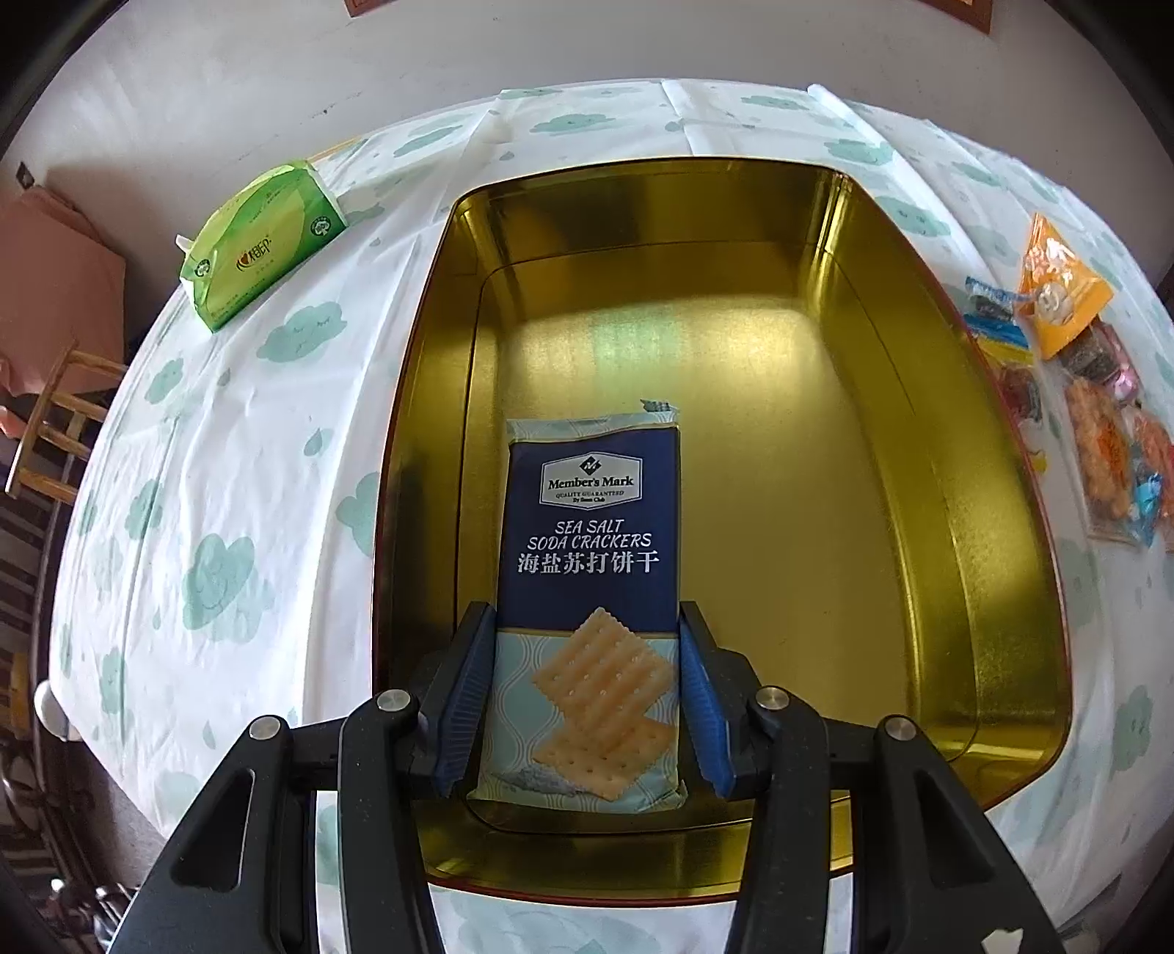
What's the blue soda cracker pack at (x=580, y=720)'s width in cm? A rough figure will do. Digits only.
5

